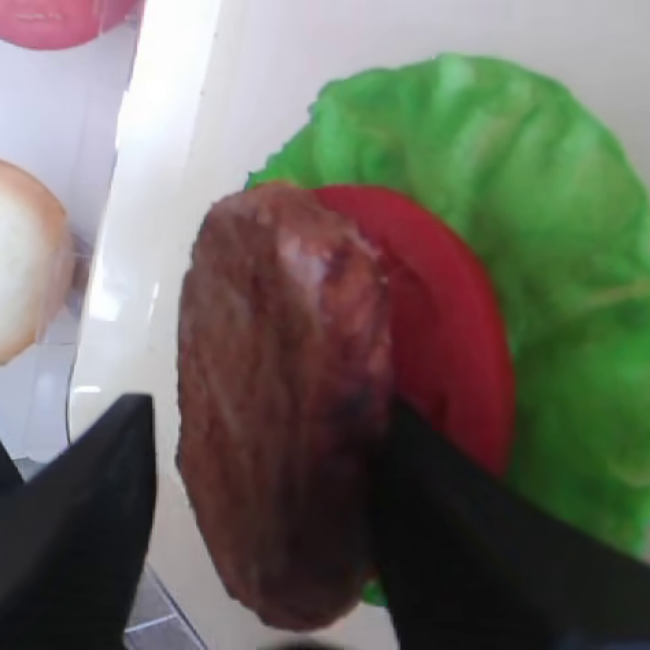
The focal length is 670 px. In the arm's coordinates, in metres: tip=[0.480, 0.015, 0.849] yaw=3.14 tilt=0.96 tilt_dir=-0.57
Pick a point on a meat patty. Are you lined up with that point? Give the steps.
Meat patty: pixel (285, 386)
Where the gripper would land if lowered vertically: (259, 485)
Gap right in the picture ≈ 0.016 m
Gap up in the picture ≈ 0.019 m
Picture right, in the arm's axes = (cos(yaw), sin(yaw)) = (cos(3.14), sin(3.14)) = (-1.000, 0.002)
Picture up, in the arm's axes = (-sin(yaw), cos(yaw)) = (-0.002, -1.000)
Move = gap right × picture right + gap up × picture up = 0.016 × (-1.000, 0.002) + 0.019 × (-0.002, -1.000) = (-0.016, -0.019) m
Goal = tip + move = (0.480, 0.015) + (-0.016, -0.019) = (0.464, -0.004) m
Length of the move = √((-0.016)² + (-0.019)²) = 0.025 m
Lined up (within 0.02 m)? 0.025 ≥ 0.02, so no
